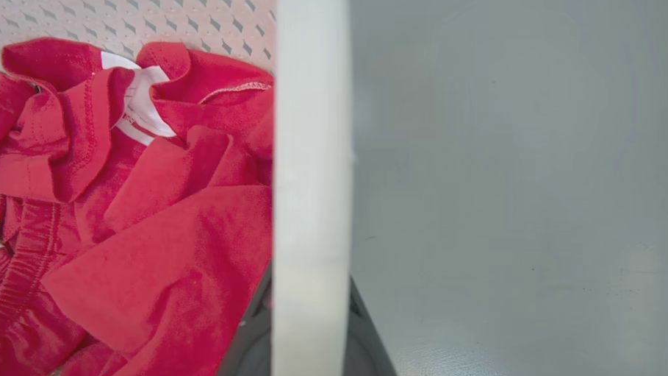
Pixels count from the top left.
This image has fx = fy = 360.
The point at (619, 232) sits 15.9 cm from the camera.
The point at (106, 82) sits 17.5 cm from the camera.
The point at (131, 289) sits 13.5 cm from the camera.
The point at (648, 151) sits 16.2 cm from the camera.
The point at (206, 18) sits 16.8 cm from the camera.
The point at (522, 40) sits 18.1 cm from the camera.
